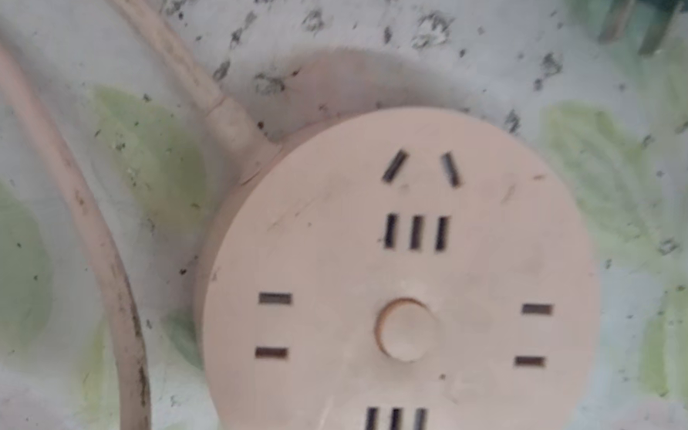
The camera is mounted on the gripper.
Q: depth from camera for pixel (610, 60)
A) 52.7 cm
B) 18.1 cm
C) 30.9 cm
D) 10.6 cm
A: B
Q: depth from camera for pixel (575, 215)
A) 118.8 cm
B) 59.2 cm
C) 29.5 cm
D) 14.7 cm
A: D
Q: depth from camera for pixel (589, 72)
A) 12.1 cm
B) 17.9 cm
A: B
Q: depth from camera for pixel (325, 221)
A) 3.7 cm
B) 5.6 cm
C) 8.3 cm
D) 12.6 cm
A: D
